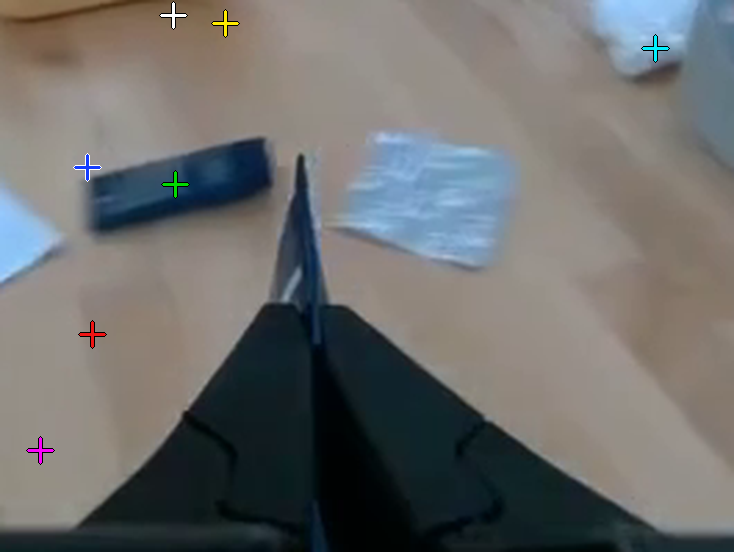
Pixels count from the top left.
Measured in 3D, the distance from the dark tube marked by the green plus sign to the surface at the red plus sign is 9.6cm.
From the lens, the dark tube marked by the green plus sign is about 46.7cm away.
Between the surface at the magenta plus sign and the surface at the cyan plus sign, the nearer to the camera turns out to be the surface at the magenta plus sign.
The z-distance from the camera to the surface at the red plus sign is 41.4cm.
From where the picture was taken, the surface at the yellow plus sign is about 61.3cm away.
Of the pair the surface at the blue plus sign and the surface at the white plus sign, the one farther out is the surface at the white plus sign.
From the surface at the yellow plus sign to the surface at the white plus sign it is 3.9cm.
